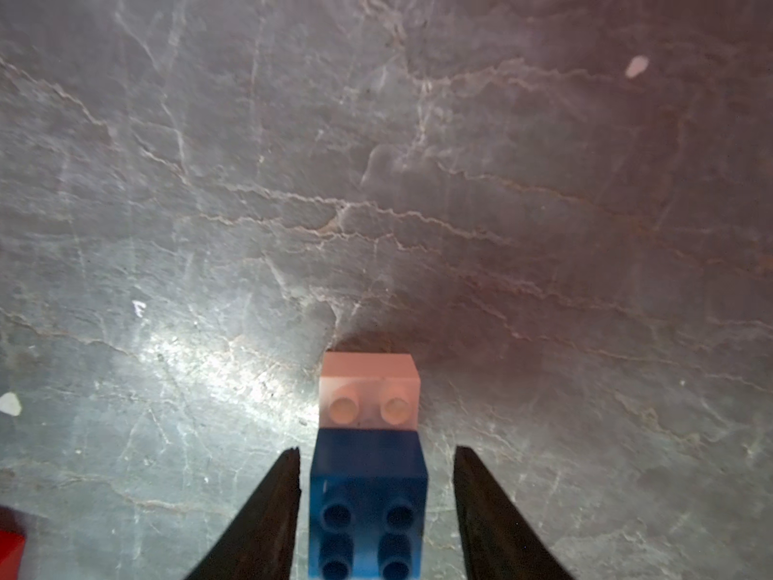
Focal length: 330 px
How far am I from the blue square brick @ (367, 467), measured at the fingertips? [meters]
0.006 m.
